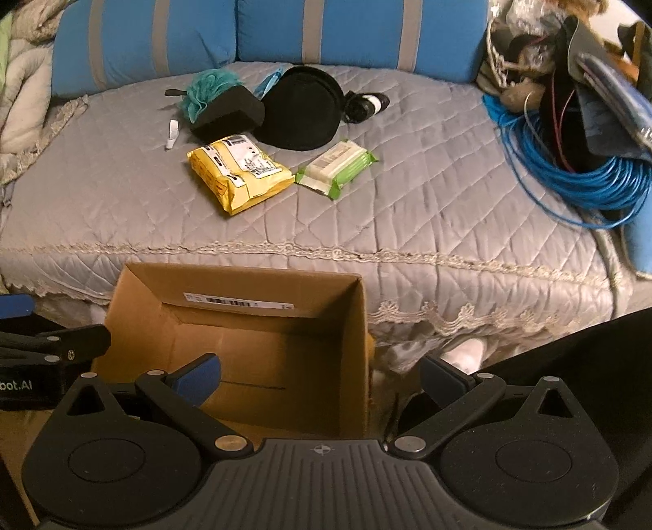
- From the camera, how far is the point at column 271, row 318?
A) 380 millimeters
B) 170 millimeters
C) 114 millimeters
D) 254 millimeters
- A)
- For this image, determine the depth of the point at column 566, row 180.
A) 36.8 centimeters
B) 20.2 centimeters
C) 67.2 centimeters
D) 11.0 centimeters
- A)
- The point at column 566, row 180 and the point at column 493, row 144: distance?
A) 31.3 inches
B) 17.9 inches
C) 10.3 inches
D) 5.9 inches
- D)
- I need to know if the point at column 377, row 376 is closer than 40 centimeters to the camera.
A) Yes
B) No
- B)
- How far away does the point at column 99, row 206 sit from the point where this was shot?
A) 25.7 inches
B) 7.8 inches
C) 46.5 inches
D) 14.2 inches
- D)
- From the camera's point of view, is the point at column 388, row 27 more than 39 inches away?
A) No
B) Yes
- A)
